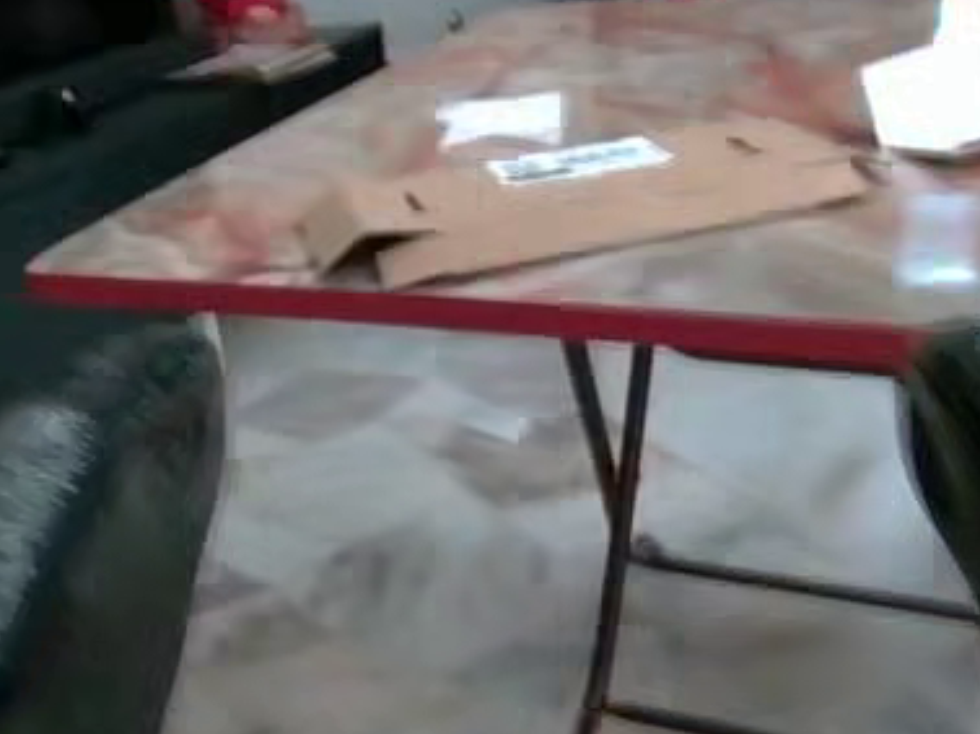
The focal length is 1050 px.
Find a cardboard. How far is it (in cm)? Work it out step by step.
Location: (467, 221)
Endpoints: (307, 247), (851, 156)
Size in pixels = sqrt((851 - 307)**2 + (247 - 156)**2) = 552 px
Real size ~ 30.0 cm
Distance = focal length * real size / size in pixels = 1050 * 30.0 / 552 = 57.1 cm
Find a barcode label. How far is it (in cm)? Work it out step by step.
Location: (618, 156)
Endpoints: (495, 177), (661, 149)
Size in pixels = sqrt((661 - 495)**2 + (177 - 149)**2) = 168 px
Real size ~ 10.0 cm
Distance = focal length * real size / size in pixels = 1050 * 10.0 / 168 = 62.5 cm
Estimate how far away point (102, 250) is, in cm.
61.2
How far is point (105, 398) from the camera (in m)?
0.076
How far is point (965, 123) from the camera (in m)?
0.585
